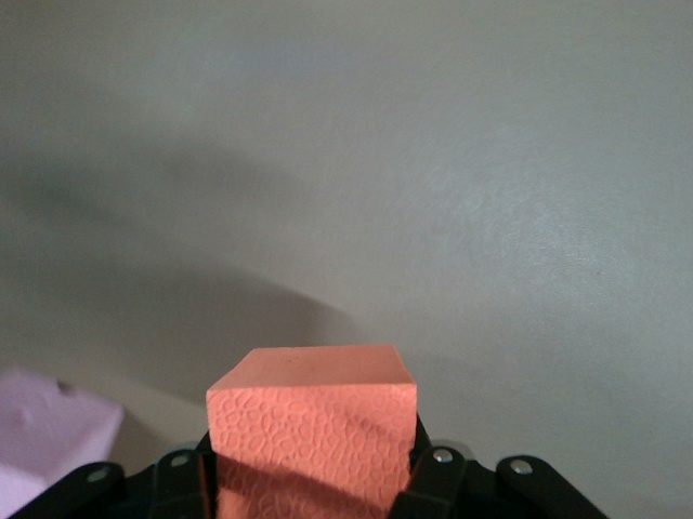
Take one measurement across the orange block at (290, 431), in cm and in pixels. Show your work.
Physical span ~ 5.6 cm
Edges: (210, 431), (415, 431)
Apparent span = 415 - 210 = 205 px
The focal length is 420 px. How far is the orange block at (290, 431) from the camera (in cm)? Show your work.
Depth = focal length * physical span / apparent span = 420 * 5.6 / 205 = 11.5 cm
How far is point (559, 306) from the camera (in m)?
0.232
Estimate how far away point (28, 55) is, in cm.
19.9
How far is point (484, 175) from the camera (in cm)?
21.8
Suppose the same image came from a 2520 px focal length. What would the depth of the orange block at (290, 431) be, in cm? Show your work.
Depth = focal length * physical span / apparent span = 2520 * 5.6 / 205 = 68.8 cm
